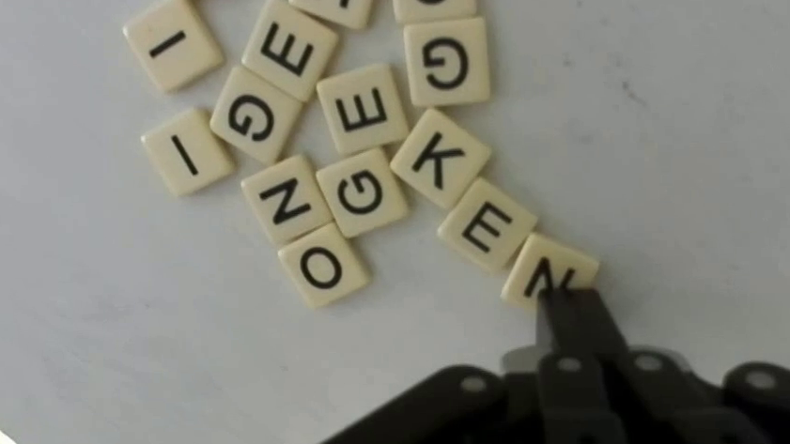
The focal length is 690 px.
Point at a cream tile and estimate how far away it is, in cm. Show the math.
Position in the image: (438, 161)
Endpoints: (409, 136), (471, 182)
Span in the image = √((471 − 409)² + (182 − 136)²) = 77 px
Physical span ≈ 1.9 cm
Distance = focal length × physical span / span in the image = 690 × 1.9 / 77 = 17.0 cm
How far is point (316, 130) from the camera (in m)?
0.173
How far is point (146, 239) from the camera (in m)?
0.192
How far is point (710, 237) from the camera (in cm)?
16.6
